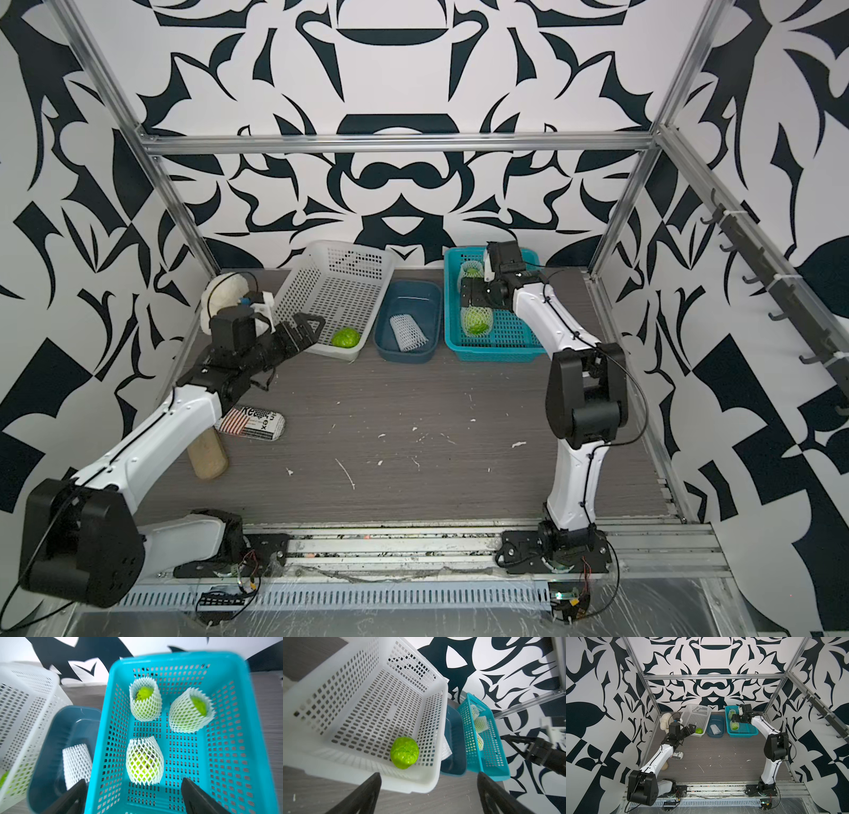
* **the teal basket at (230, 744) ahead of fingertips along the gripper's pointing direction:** 3.5 inches
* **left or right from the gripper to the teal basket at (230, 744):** Right
